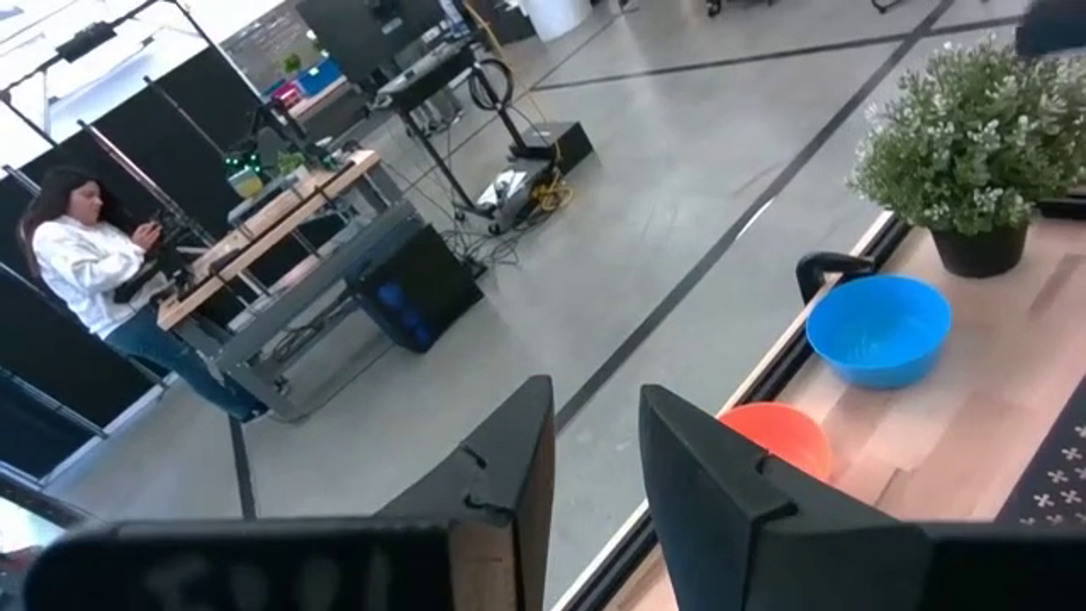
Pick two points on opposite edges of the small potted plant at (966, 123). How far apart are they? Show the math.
Physical span ≈ 15.3 cm
Edge pixels: (907, 73), (1050, 196)
Apparent span = sqrt((1050 - 907)^2 + (196 - 73)^2) = 189 px
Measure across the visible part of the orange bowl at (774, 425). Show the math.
Physical span ≈ 8.8 cm
Edge pixels: (741, 406), (832, 459)
Apparent span = sqrt((832 - 741)^2 + (459 - 406)^2) = 105 px
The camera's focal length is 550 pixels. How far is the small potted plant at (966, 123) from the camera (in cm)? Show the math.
Distance from the camera = focal length * physical span / apparent span = 550 * 15.3 / 189 = 44.5 cm
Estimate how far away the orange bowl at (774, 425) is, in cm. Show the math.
Distance from the camera = focal length * physical span / apparent span = 550 * 8.8 / 105 = 46.1 cm
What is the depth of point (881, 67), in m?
2.544
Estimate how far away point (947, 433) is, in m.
0.452
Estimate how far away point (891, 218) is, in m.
0.629
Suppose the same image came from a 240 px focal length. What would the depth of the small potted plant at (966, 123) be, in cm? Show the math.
Distance from the camera = focal length * physical span / apparent span = 240 * 15.3 / 189 = 19.4 cm
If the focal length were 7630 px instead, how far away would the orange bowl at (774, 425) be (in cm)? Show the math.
Distance from the camera = focal length * physical span / apparent span = 7630 * 8.8 / 105 = 639.5 cm
